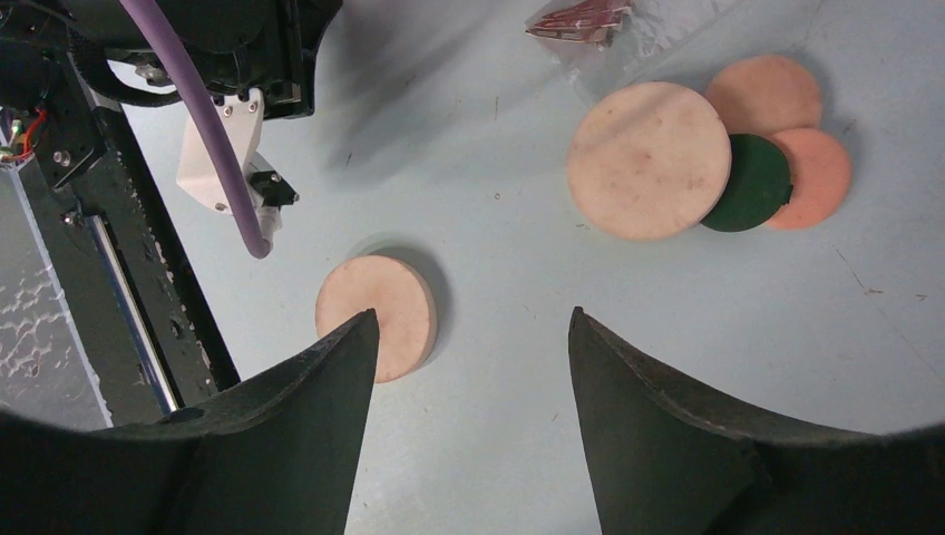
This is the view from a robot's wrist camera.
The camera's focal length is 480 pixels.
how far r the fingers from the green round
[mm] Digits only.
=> 186
